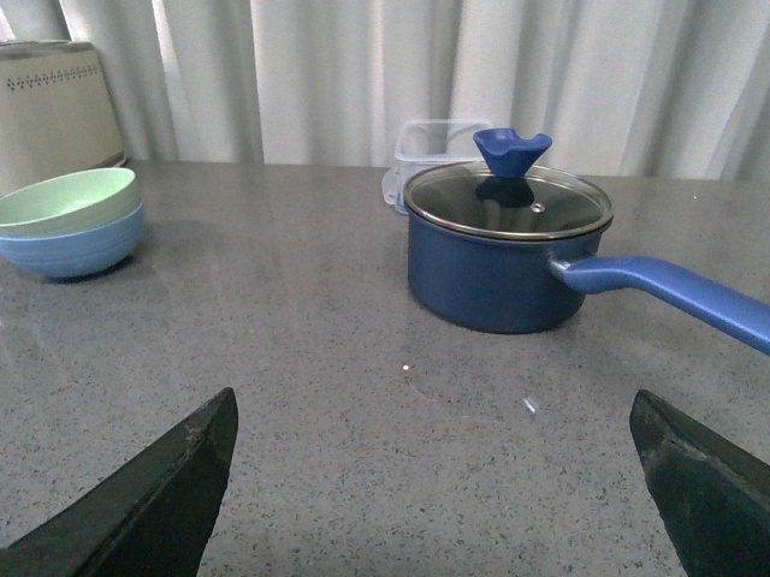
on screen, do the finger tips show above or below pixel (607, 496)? Above.
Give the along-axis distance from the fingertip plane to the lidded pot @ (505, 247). About 235 millimetres.
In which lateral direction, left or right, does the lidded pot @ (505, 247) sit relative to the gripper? Right.
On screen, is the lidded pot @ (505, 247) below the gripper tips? No.
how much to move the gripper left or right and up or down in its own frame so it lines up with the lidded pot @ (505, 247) Right by 76 millimetres, down by 71 millimetres.
